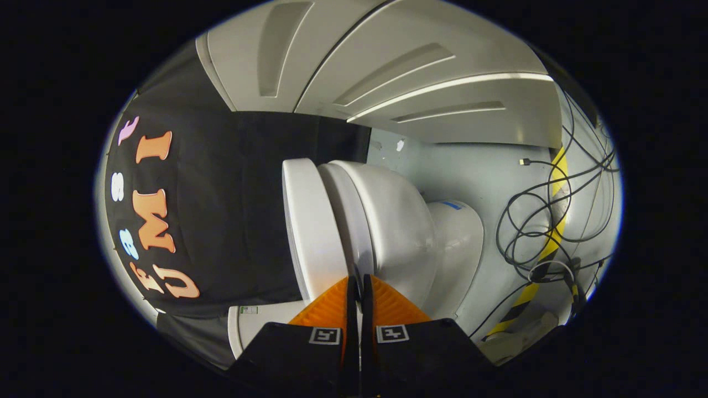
From the viewpoint, the spot at pixel 277,124 is farther than the spot at pixel 505,182 by approximately 32.5 cm.
The z-distance from the camera to the spot at pixel 502,188 is 21.5 cm.
The direct distance between the spot at pixel 496,169 and the spot at pixel 502,188 works out to 3.6 cm.
The spot at pixel 496,169 sits 22.3 cm from the camera.
The distance separating the spot at pixel 505,182 and the spot at pixel 277,124 is roughly 67.4 cm.
